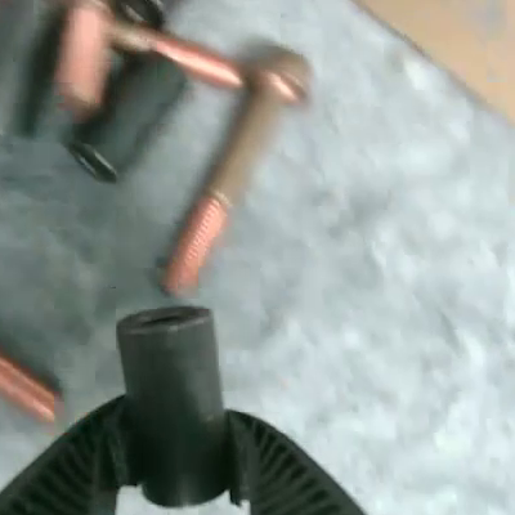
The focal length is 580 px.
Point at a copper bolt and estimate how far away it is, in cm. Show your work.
Position in the image: (282, 71)
Endpoints: (191, 286), (292, 52)
Span in the image = √((292 - 191)² + (286 - 52)²) = 255 px
Actual span ≈ 7.1 cm
Depth = focal length · actual span / span in the image = 580 · 7.1 / 255 = 16.1 cm
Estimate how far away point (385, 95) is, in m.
0.17
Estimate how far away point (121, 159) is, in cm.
15.1
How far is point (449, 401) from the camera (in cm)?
16.5
